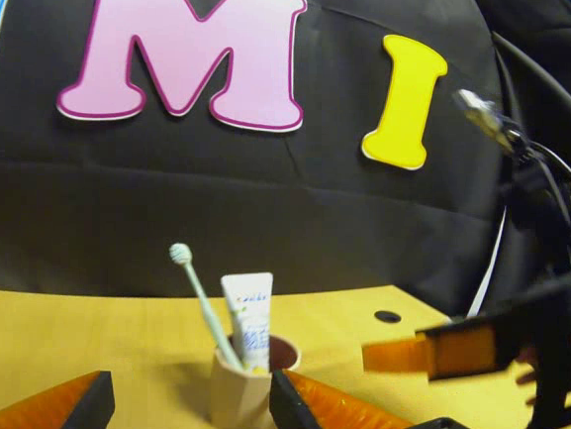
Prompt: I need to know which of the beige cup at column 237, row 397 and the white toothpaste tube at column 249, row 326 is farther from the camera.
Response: the white toothpaste tube

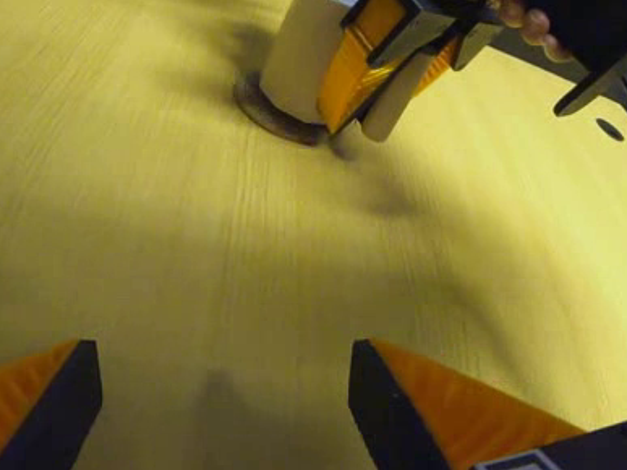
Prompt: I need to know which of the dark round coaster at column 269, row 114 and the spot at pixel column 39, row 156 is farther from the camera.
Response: the dark round coaster at column 269, row 114

